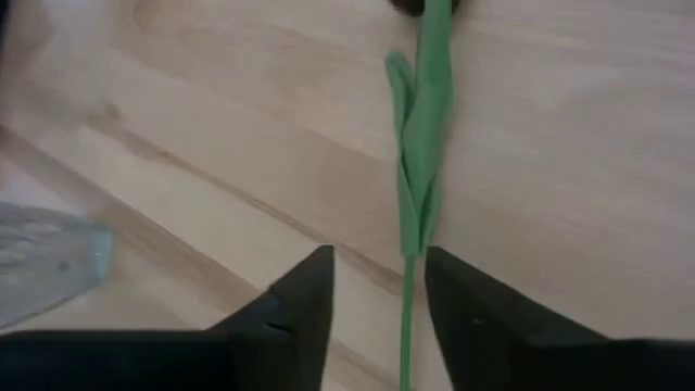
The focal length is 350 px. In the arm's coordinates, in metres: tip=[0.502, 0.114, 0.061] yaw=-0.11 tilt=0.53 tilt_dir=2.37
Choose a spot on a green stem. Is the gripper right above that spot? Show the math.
Green stem: pixel (408, 280)
Spot straight below the gripper: (423, 233)
Error right in the picture ≈ -0.008 m
Error up in the picture ≈ -0.023 m
Picture right, in the arm's axes = (cos(yaw), sin(yaw)) = (cos(-0.11), sin(-0.11)) = (0.994, -0.110)
Picture up, in the arm's axes = (-sin(yaw), cos(yaw)) = (0.110, 0.994)
Move = error right × picture right + error up × picture up = -0.008 × (0.994, -0.110) + (-0.023) × (0.110, 0.994) = (-0.010, -0.022) m
New position = tip + move = (0.502, 0.114) + (-0.010, -0.022) = (0.492, 0.092) m
Distance to move = √((-0.010)² + (-0.022)²) = 0.024 m
Lined up (within 0.02 m)? 0.024 ≥ 0.02, so no
